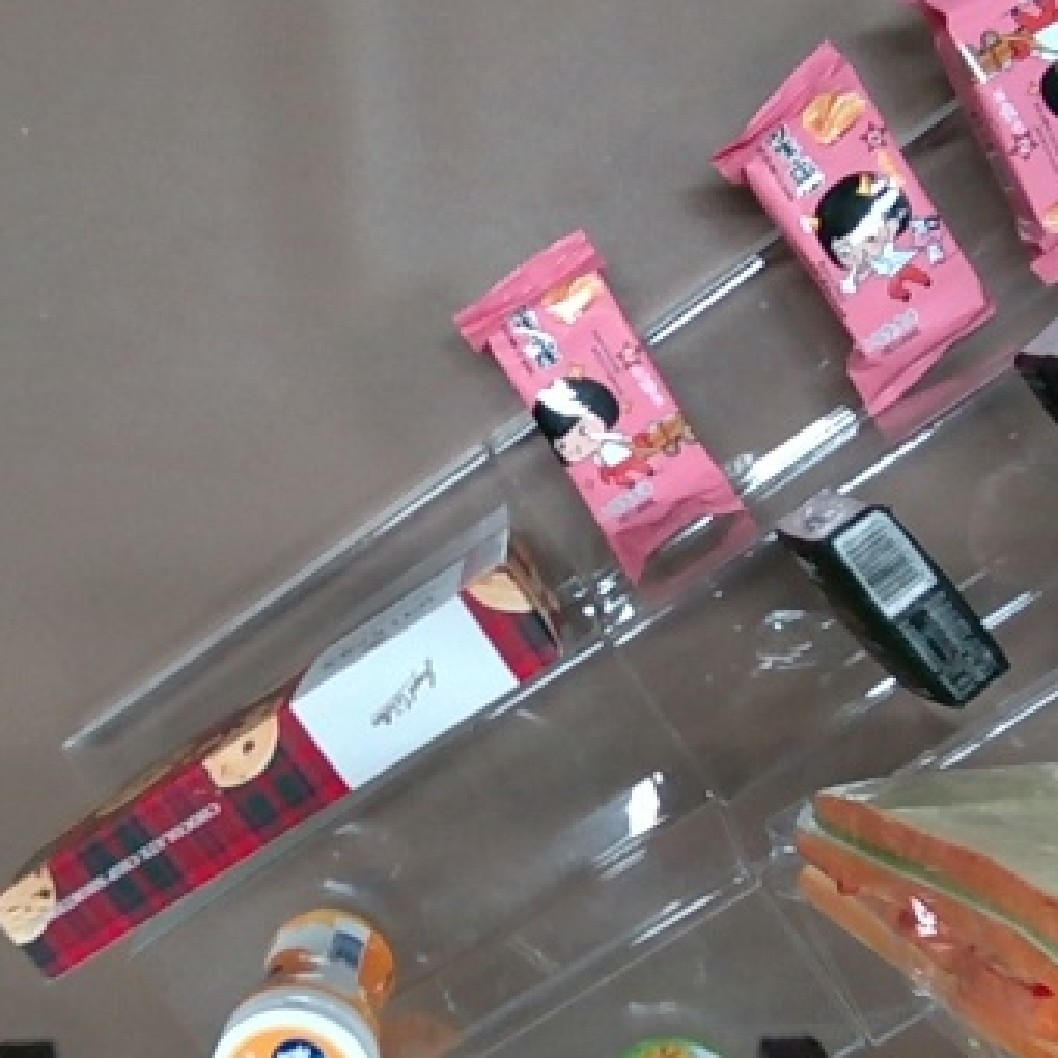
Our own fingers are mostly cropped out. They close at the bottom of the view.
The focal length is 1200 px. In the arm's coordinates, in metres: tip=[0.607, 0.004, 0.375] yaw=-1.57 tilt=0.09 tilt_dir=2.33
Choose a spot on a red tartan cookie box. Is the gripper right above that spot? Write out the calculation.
Red tartan cookie box: pixel (471, 636)
Spot straight below the gripper: (524, 641)
Offset right in the picture ≈ -0.019 m
Offset up in the picture ≈ 0.002 m
Picture right, in the arm's axes = (cos(yaw), sin(yaw)) = (cos(-1.57), sin(-1.57)) = (0.001, -1.000)
Picture up, in the arm's axes = (-sin(yaw), cos(yaw)) = (1.000, 0.001)
Move = offset right * picture right + offset up * picture up = -0.019 * (0.001, -1.000) + 0.002 * (1.000, 0.001) = (0.002, 0.019) m
Goal = tip + move = (0.607, 0.004) + (0.002, 0.019) = (0.609, 0.023) m
Length of the move = sqrt(0.002^2 + 0.019^2) = 0.019 m
Lined up (within 0.02 m)? 0.019 < 0.02, so yes
